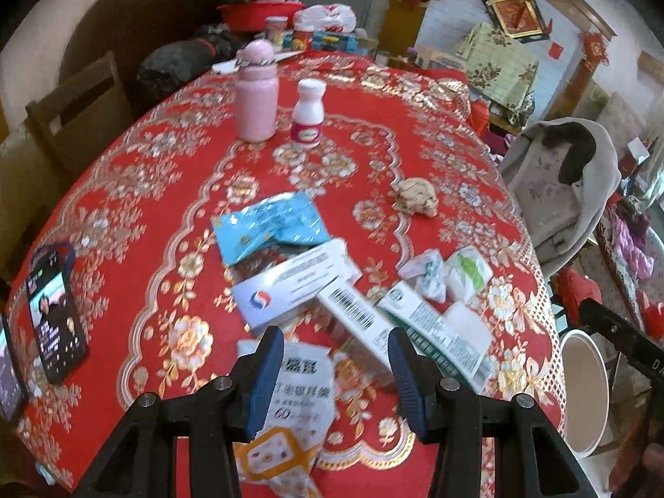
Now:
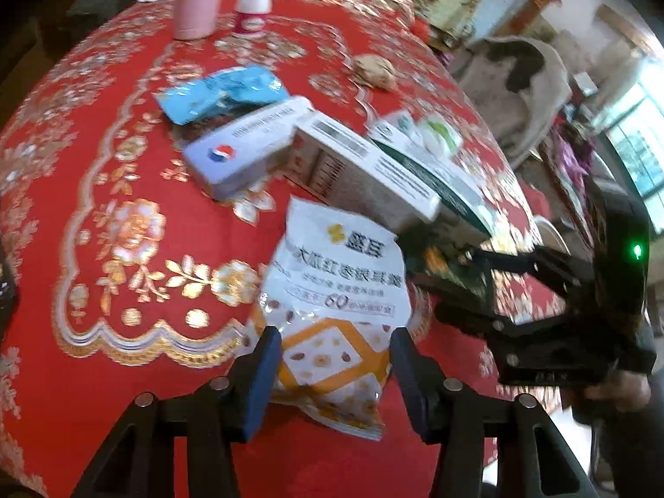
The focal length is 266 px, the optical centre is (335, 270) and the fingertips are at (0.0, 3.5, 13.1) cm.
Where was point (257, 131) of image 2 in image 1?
[292, 280]
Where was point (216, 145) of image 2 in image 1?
[257, 291]
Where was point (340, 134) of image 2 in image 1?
[352, 305]
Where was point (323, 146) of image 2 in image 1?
[336, 316]
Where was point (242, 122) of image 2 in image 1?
[281, 267]
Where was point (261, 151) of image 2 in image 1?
[293, 303]
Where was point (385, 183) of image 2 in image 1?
[379, 356]
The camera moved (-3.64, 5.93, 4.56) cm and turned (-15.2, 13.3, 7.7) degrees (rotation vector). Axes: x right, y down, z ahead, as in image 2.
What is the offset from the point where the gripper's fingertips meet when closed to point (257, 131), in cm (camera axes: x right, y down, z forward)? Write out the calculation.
Match in image 1: (292, 280)
Lens distortion: too large to triangulate
Estimated depth ≈ 17.0 cm
Right of the camera ≈ -5.7 cm
Down from the camera ≈ -10.2 cm
From the fingertips = (right, down, depth) - fingertips = (-5.7, -10.2, 17.0) - (0.0, 3.5, 13.1) = (-5.7, -13.7, 3.9) cm
If I closed now, would that point be between the fingertips? no
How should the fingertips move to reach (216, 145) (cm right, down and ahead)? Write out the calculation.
Match in image 1: (257, 291)
Lens distortion: too large to triangulate
Estimated depth ≈ 15.6 cm
Right of the camera ≈ -8.2 cm
Down from the camera ≈ -8.6 cm
From the fingertips = (right, down, depth) - fingertips = (-8.2, -8.6, 15.6) - (0.0, 3.5, 13.1) = (-8.2, -12.1, 2.5) cm
If I closed now, would that point be between the fingertips? no
